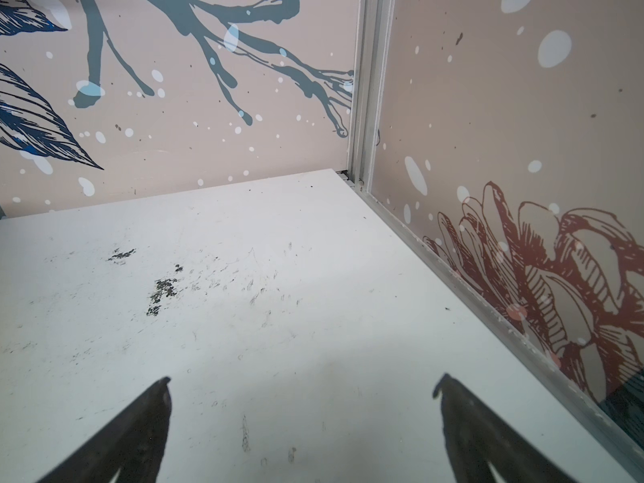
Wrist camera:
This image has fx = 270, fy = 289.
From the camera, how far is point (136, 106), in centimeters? The camera is 37.3 centimeters from point (136, 106).
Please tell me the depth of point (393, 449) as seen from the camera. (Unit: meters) Maybe 0.178 meters.
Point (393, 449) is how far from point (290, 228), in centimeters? It comes to 24.8 centimeters.
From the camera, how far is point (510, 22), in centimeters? 24.1 centimeters or so.
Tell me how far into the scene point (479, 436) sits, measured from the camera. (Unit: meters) About 0.076 meters from the camera.
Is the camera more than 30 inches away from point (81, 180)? no
